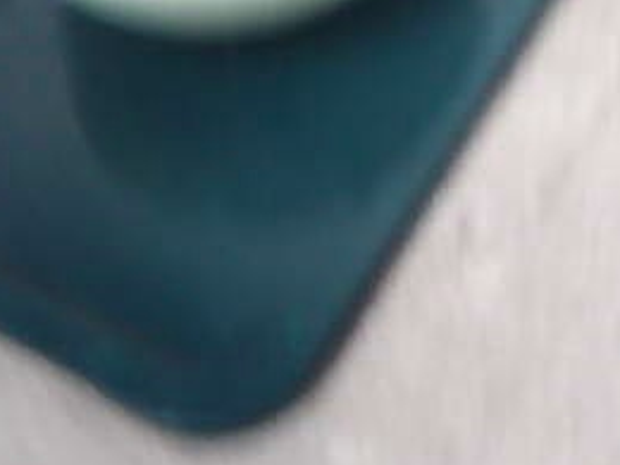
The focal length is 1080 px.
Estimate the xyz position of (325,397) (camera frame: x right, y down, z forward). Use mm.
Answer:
(3, 37, 240)

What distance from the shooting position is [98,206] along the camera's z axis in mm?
269

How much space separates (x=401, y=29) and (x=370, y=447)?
11.1 cm

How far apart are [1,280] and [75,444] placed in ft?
0.144

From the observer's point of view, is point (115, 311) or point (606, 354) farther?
point (115, 311)

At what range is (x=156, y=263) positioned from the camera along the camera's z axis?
10.20 inches

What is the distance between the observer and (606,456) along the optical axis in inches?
8.80

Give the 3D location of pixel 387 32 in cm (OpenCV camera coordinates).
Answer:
(2.0, -5.2, 28.1)

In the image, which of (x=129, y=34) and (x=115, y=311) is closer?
(x=115, y=311)

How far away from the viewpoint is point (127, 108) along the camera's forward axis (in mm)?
283

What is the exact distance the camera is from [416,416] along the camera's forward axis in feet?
0.771

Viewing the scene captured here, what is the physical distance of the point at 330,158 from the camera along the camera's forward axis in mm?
265

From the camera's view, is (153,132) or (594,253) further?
(153,132)

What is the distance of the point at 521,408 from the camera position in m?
0.232

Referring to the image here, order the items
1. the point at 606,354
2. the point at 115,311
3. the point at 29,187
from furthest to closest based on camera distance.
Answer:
1. the point at 29,187
2. the point at 115,311
3. the point at 606,354

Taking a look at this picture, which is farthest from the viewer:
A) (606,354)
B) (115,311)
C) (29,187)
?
(29,187)

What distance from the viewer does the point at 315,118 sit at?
272mm

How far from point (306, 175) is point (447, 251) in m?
0.039

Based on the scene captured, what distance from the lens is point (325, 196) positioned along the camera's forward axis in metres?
0.260

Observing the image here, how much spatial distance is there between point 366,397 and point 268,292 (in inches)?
1.32

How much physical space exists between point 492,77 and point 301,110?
4.9 centimetres

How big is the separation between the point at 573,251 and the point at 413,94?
0.190 ft

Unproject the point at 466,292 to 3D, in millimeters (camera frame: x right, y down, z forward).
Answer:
(36, 14, 247)
